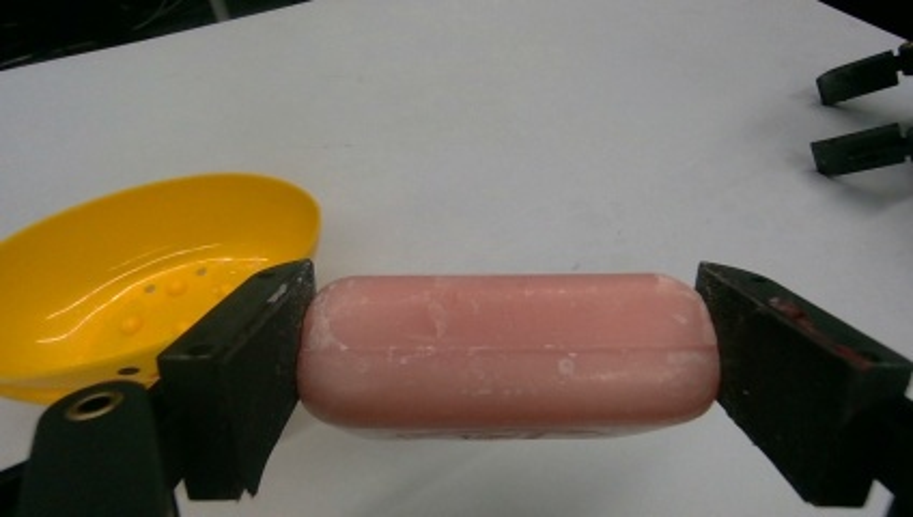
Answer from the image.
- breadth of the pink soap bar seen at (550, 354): 3 cm.
